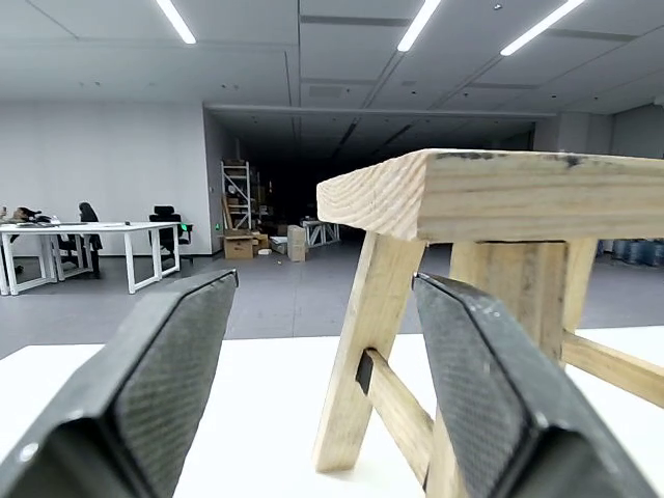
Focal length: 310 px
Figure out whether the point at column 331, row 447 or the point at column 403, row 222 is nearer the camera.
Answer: The point at column 403, row 222
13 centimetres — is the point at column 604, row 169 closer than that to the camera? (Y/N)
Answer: Y
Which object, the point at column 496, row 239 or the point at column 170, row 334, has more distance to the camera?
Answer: The point at column 496, row 239
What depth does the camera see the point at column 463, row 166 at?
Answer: 8 centimetres
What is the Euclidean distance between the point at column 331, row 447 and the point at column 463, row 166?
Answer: 24 centimetres
